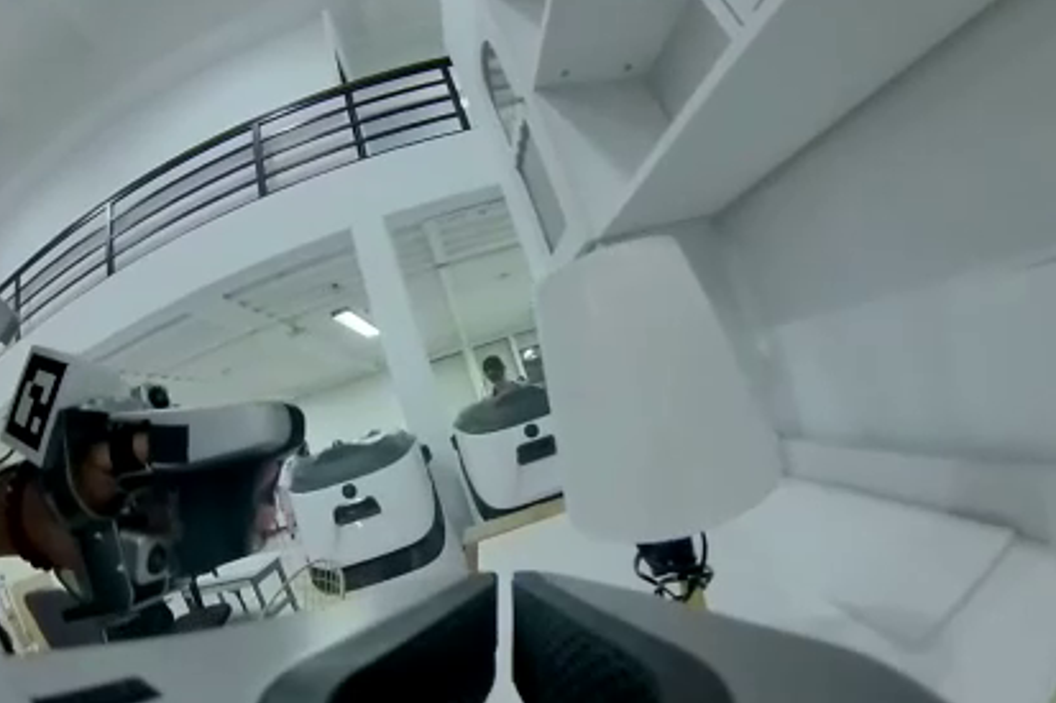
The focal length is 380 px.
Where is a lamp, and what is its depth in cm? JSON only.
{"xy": [655, 389], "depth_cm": 20.5}
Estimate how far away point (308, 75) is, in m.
2.628
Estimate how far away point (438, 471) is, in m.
2.183
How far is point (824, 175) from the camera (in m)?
0.370
